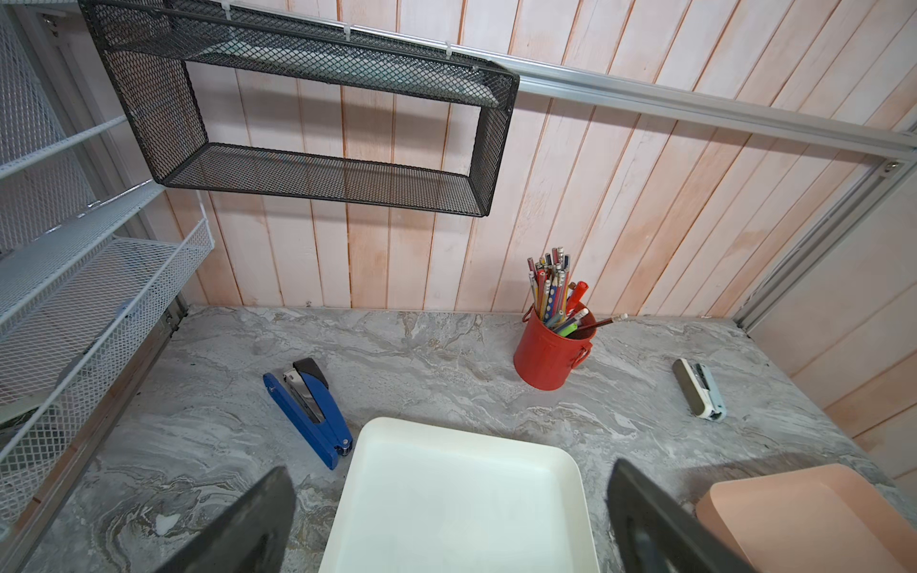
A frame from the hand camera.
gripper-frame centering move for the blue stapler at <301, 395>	19.4 centimeters left and 21.1 centimeters down
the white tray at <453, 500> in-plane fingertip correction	0.4 centimeters right and 28.0 centimeters down
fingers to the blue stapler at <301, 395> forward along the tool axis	25.5 centimeters
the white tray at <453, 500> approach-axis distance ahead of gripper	16.8 centimeters
